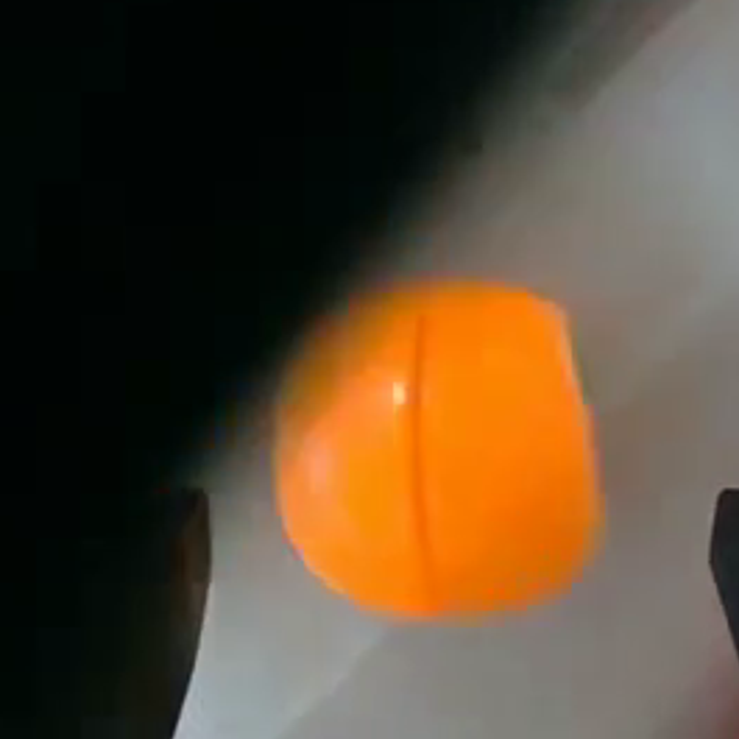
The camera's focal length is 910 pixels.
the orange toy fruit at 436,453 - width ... 46 mm
